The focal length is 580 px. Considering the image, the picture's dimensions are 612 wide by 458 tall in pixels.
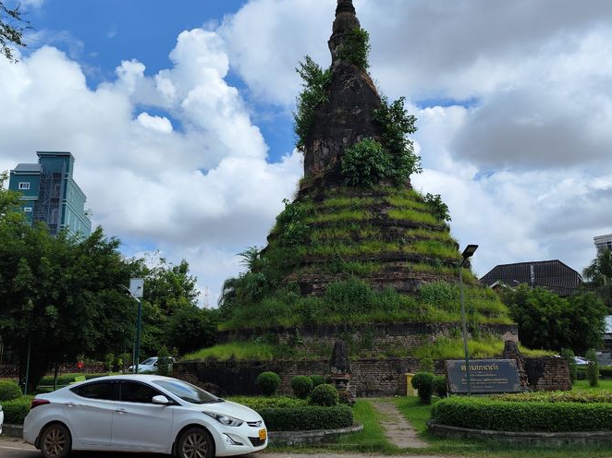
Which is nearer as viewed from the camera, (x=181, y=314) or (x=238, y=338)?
(x=238, y=338)

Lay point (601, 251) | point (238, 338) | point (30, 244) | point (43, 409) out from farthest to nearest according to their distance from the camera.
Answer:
point (601, 251)
point (238, 338)
point (30, 244)
point (43, 409)

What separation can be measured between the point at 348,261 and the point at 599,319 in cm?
1601

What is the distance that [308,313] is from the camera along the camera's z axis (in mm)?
23530

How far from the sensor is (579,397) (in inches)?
507

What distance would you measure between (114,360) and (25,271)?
25667 mm

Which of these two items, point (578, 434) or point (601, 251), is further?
point (601, 251)

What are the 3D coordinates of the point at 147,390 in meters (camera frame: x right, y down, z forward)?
(-2.65, 2.68, 9.69)

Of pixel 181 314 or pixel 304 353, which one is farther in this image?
pixel 181 314

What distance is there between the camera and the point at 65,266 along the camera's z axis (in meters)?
20.7

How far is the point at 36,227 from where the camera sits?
72.8ft

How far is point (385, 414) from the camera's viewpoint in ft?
53.9

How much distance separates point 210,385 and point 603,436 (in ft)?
47.3

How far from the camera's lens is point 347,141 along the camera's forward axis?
31.6m

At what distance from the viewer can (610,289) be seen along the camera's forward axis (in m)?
61.8

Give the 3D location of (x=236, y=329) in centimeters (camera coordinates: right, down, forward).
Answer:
(-304, 434, 2536)

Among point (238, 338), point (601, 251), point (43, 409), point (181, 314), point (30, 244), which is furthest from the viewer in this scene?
point (601, 251)

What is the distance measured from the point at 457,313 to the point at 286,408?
1352cm

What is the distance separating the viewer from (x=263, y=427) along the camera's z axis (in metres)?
9.70

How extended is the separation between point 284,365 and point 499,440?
11177 mm

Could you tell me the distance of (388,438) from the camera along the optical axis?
12.7 meters

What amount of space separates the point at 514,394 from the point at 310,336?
32.1 ft

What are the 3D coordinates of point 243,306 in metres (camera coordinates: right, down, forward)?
(-2.90, 3.55, 27.00)
